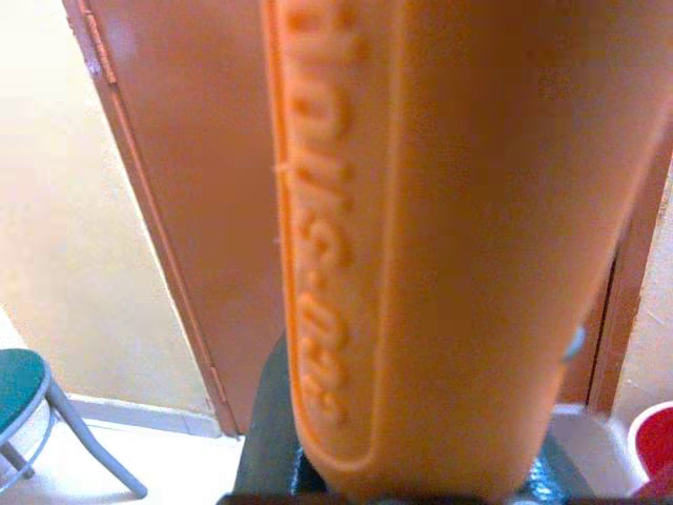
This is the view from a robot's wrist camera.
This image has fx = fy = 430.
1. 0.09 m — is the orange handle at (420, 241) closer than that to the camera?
yes
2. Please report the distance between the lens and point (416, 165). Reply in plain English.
Looks like 0.046 m.
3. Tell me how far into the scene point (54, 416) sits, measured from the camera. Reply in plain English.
Estimated at 0.816 m.
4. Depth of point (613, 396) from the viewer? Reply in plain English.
Its depth is about 0.740 m.
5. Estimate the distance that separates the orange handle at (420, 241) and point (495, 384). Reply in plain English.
~0.022 m
